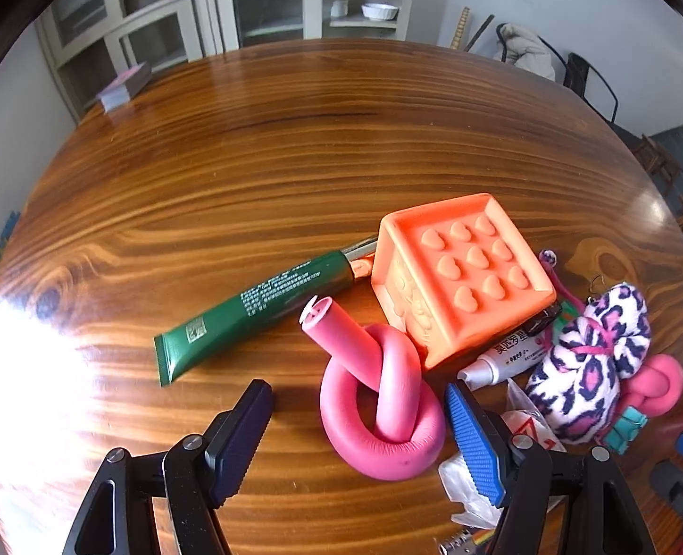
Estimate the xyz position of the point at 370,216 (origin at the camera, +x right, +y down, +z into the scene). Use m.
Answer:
(0.016, -0.035, 0.166)

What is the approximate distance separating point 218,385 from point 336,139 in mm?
181

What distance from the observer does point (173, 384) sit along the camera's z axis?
119mm

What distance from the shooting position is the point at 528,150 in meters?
0.218

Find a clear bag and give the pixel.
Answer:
(459, 480)

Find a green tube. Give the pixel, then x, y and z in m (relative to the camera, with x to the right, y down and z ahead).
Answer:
(254,312), at (-0.037, 0.014, 0.120)

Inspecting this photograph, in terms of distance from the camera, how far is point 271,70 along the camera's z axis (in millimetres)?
279

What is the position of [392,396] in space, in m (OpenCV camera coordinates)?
(0.018, 0.042, 0.096)

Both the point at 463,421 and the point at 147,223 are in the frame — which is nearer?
the point at 463,421

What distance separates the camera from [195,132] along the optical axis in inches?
8.51

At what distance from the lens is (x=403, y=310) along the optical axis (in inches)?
4.32

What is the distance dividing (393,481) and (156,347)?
0.126m

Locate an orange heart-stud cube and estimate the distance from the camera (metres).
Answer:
(462, 277), 0.092 metres

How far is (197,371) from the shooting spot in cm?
12.3

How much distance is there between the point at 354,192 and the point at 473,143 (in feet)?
0.409

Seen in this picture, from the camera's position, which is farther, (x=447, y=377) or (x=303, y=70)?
(x=303, y=70)

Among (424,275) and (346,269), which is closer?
(424,275)

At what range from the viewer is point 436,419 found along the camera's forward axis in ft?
0.313

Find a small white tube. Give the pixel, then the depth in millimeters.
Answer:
(509,359), 113 millimeters

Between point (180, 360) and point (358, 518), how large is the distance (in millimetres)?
104

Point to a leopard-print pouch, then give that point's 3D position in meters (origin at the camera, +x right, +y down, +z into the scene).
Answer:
(589, 366), at (0.105, 0.035, 0.086)

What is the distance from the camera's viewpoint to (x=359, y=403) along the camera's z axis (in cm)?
11.7

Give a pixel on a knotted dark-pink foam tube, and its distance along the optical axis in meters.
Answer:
(381, 414), 0.096 meters
